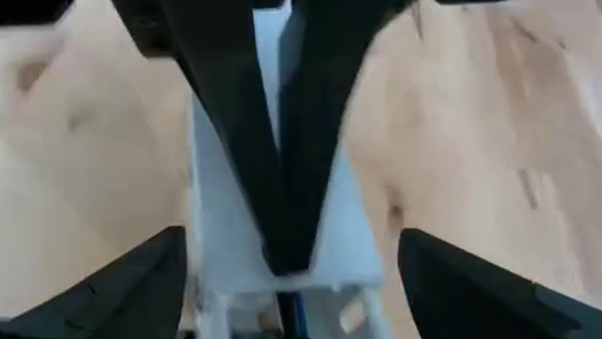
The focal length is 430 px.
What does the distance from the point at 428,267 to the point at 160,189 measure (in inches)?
4.98

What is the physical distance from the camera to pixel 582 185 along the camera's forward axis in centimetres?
24.7

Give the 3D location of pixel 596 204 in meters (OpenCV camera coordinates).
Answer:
(0.154, 0.018, 0.240)

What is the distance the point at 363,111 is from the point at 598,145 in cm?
14.6

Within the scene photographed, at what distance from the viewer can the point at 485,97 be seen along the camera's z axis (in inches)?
10.90

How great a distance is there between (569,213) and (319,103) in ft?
0.602

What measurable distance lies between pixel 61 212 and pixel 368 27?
0.138 meters

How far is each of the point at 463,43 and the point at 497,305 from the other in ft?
0.894

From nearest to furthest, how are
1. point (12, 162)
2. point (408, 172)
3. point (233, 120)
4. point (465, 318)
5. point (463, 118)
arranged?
point (465, 318) < point (233, 120) < point (12, 162) < point (408, 172) < point (463, 118)

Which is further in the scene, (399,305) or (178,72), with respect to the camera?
(178,72)

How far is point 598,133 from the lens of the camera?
0.918 ft

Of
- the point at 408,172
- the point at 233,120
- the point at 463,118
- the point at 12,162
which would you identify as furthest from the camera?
the point at 463,118

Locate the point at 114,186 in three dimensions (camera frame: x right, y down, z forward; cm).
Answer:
(-8.1, 0.7, 17.9)

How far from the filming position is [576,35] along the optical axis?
352mm

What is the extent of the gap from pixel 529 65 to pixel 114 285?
318 mm

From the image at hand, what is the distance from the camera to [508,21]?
34.4 centimetres

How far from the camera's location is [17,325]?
0.185 ft

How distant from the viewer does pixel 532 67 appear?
0.310m

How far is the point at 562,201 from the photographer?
0.772 ft

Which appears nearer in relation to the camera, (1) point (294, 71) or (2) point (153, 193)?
(1) point (294, 71)

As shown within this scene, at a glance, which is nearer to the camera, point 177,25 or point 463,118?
point 177,25

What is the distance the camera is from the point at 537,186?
0.238m

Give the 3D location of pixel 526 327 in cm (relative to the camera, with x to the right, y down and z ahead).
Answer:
(3.4, 2.4, 6.7)
